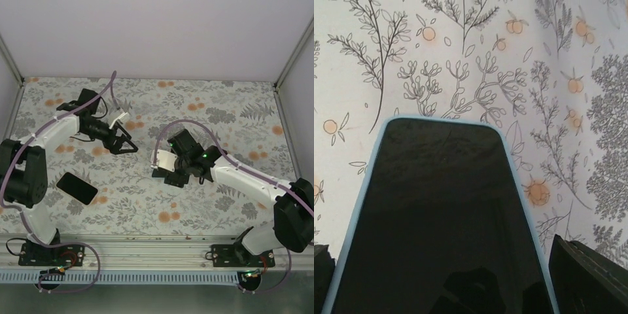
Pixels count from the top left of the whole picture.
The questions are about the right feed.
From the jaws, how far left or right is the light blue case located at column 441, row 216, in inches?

0.1 left

